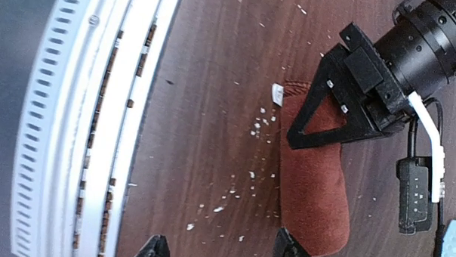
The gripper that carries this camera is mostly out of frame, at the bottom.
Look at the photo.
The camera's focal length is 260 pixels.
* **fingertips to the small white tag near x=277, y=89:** 7 inches
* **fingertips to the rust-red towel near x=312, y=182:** 5 inches
